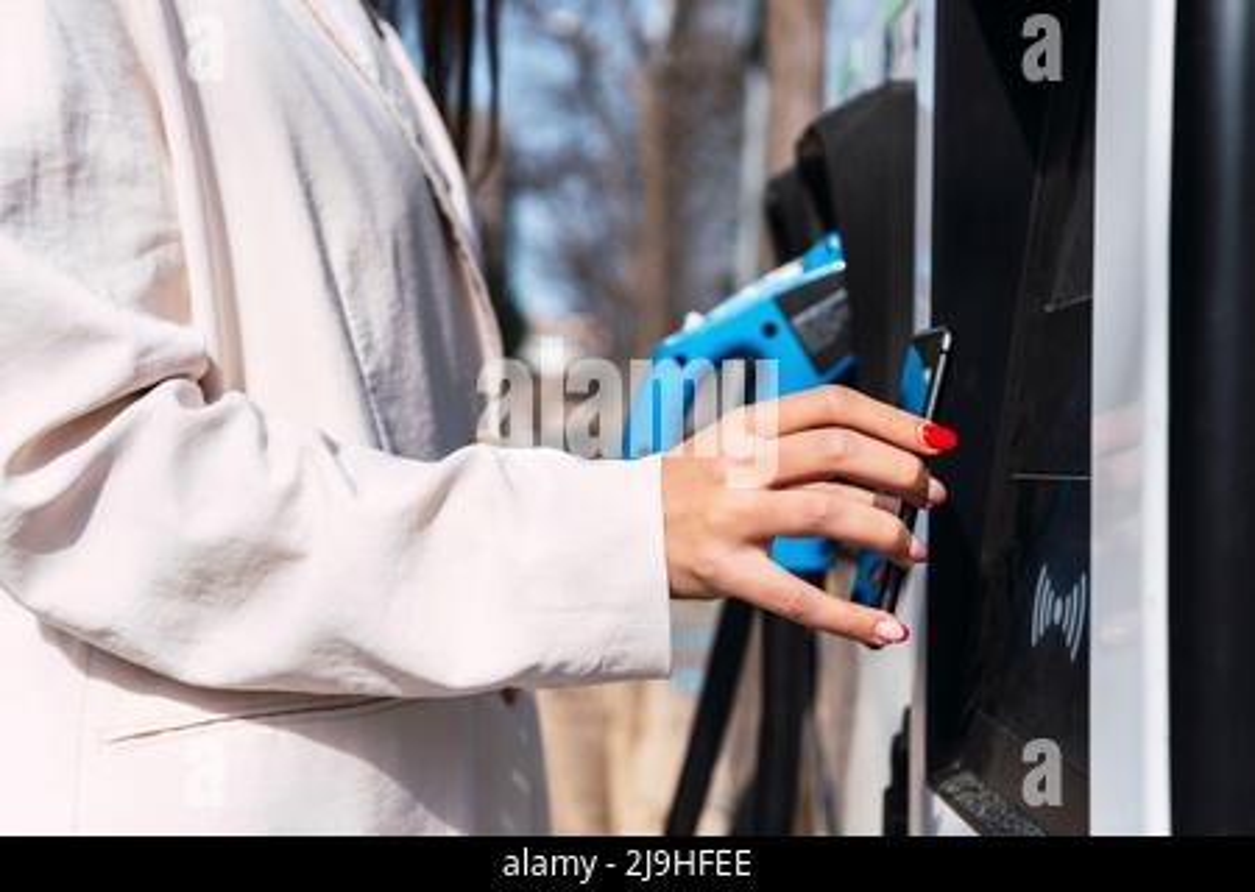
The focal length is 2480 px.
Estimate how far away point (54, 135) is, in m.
1.266
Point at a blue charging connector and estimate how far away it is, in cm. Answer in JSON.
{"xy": [771, 338], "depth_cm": 168.0}
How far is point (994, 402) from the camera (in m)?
1.405
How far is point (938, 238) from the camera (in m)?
1.435
